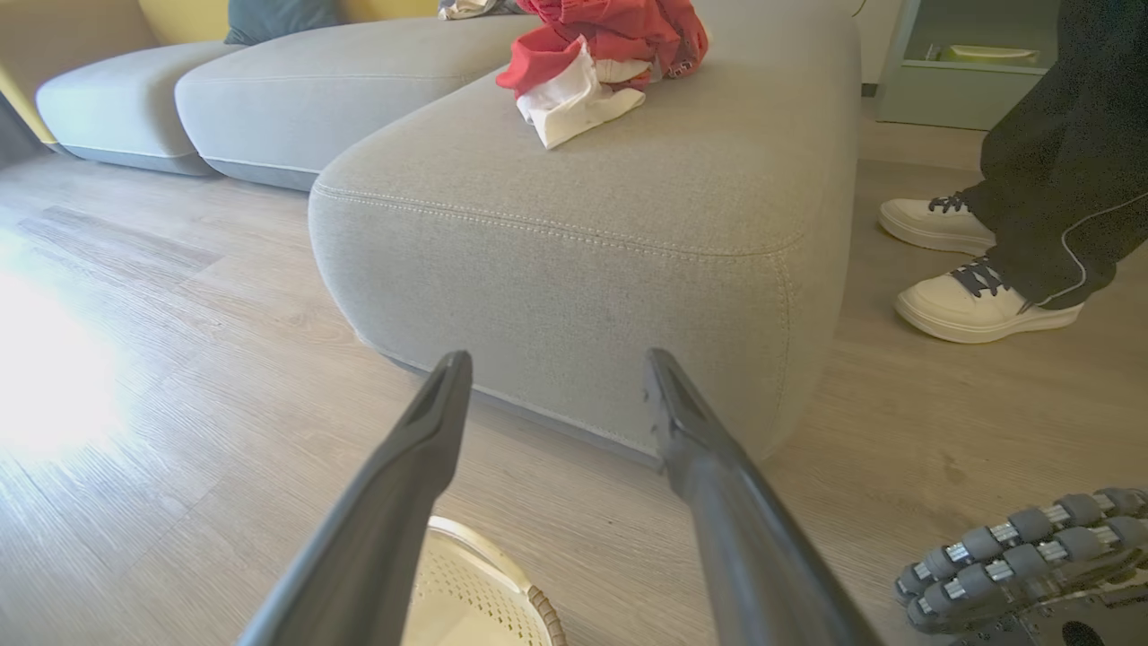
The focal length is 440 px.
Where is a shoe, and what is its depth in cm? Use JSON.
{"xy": [962, 306], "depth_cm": 63.0}
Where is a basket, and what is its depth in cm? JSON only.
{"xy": [480, 606], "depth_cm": 42.5}
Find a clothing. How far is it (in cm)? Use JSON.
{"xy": [1058, 200], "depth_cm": 53.6}
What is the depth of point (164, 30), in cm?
178.7
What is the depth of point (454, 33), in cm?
94.5
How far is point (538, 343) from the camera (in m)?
0.406
